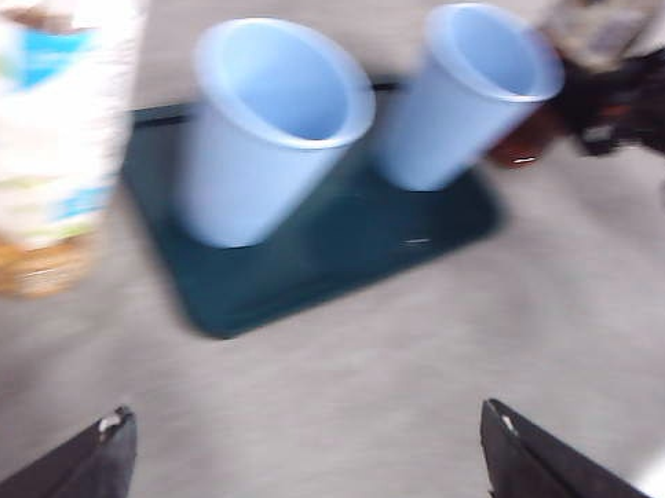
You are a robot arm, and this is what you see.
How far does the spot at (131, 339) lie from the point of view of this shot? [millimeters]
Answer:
Around 325 mm
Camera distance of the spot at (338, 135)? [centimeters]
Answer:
Around 32.7 cm
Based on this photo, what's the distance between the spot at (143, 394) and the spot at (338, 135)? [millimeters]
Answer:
Around 166 mm
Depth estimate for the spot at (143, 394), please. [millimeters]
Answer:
Around 312 mm
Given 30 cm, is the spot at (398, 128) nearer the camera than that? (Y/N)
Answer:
N
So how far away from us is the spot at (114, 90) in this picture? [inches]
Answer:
Around 8.9 in
